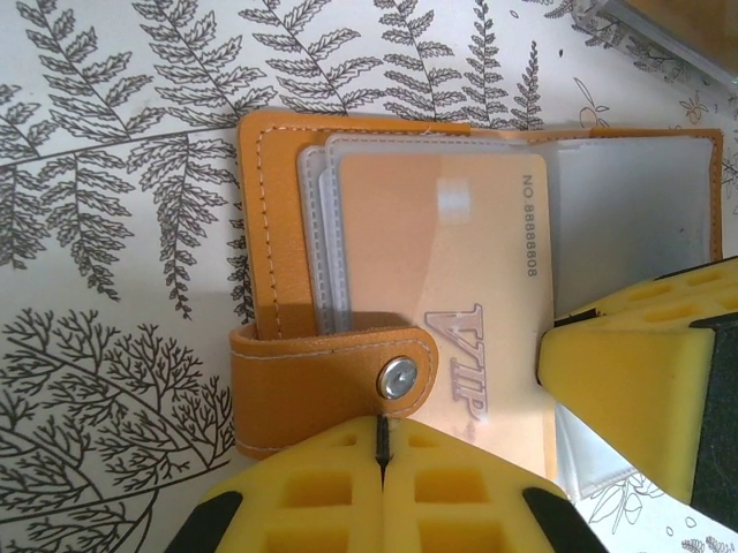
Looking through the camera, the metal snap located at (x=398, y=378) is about 9.2 cm away.
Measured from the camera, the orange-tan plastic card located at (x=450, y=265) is 10.2 cm away.
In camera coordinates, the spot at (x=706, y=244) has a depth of 14.9 cm.
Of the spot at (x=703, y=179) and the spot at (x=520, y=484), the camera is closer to the spot at (x=520, y=484).
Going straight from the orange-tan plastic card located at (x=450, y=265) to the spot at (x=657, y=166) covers 8.3 cm.
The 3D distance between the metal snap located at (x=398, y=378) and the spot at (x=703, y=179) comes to 12.9 cm.
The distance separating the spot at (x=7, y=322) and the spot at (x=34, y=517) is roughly 3.3 cm.
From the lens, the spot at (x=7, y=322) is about 7.4 cm away.
